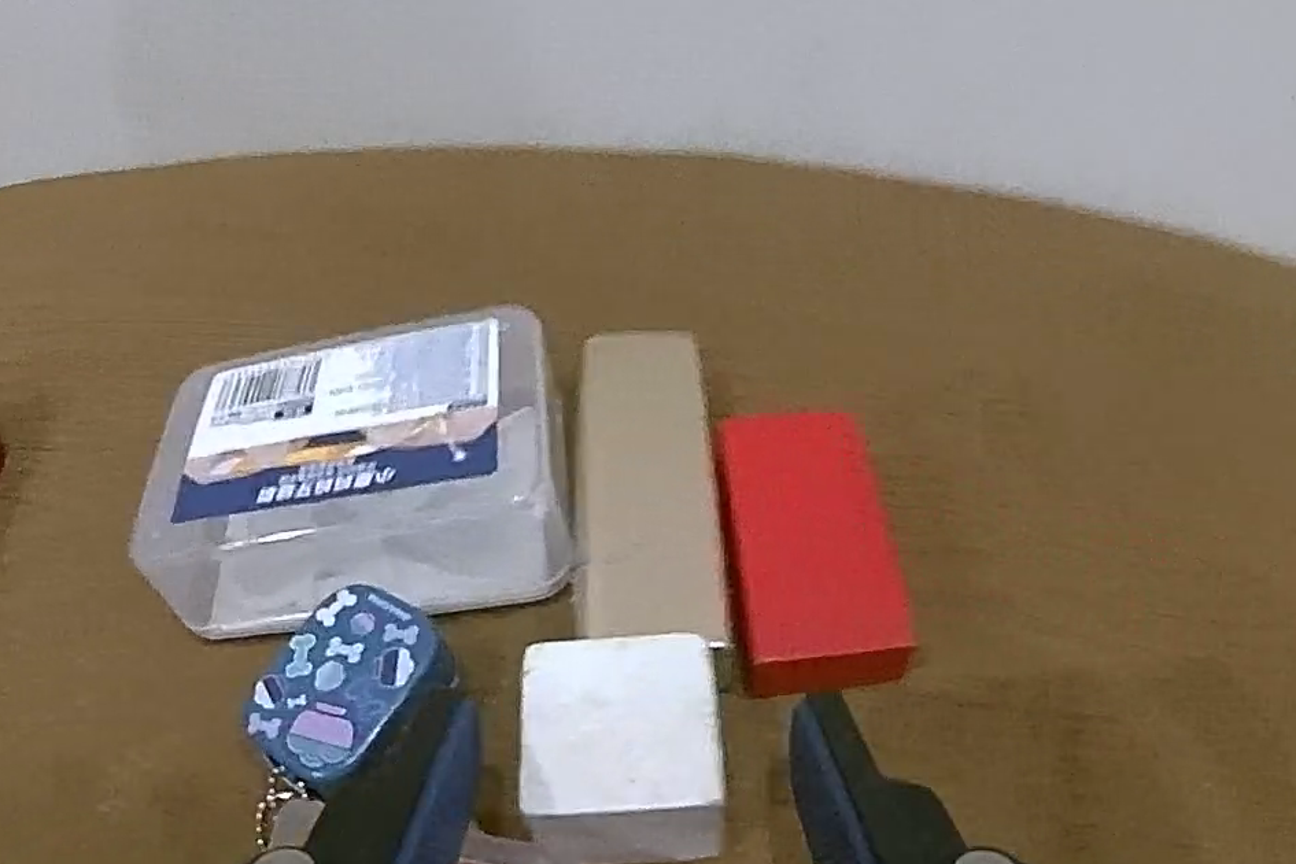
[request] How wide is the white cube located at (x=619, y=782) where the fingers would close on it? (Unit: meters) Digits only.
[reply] 0.028
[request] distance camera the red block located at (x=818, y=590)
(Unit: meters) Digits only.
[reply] 0.146
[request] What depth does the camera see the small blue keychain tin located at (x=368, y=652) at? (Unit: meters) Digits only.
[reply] 0.138
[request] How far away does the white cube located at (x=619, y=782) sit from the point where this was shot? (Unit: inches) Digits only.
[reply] 4.4
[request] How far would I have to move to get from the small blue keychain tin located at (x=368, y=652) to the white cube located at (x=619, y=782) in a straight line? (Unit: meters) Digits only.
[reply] 0.053
